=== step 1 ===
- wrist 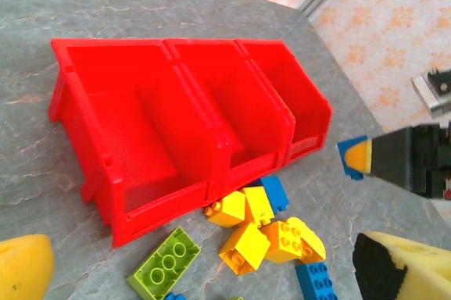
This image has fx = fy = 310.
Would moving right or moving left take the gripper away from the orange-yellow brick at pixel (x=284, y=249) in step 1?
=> Left.
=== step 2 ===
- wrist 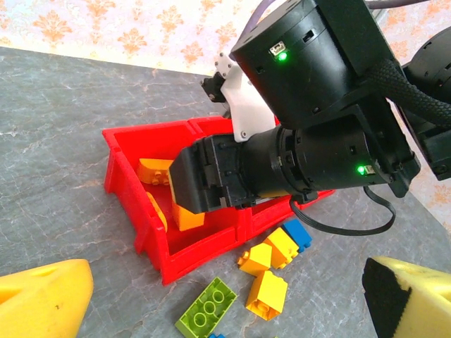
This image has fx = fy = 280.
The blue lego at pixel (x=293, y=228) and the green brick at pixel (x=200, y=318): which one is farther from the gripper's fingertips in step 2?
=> The blue lego.
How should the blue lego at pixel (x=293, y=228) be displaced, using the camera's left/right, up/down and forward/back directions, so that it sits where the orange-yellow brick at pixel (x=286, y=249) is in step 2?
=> Left by 1.9 centimeters, then down by 2.1 centimeters, then back by 3.3 centimeters.
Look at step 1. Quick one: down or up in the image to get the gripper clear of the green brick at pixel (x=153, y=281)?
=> Up.
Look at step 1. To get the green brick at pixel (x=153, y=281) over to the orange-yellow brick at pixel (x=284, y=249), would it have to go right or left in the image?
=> Right.
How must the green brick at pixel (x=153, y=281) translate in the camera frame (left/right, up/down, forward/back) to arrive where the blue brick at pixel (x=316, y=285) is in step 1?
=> Right by 17.1 centimeters, then down by 4.7 centimeters, then forward by 8.7 centimeters.
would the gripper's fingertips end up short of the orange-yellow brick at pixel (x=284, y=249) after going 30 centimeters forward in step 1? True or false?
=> False.
